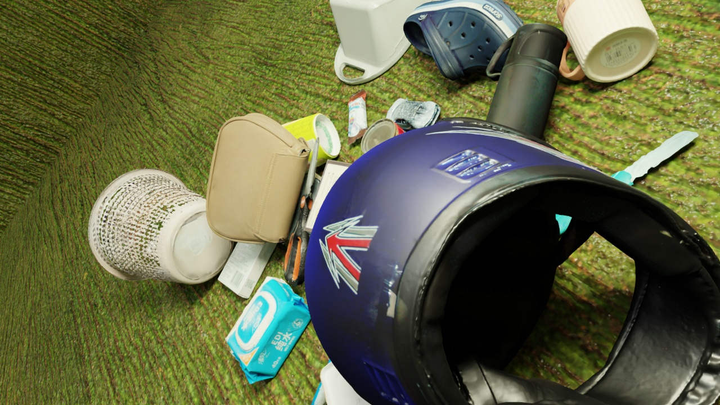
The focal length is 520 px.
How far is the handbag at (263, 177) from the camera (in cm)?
82.0
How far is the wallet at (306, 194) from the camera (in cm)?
84.1
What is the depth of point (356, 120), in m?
0.87
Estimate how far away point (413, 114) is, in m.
0.77
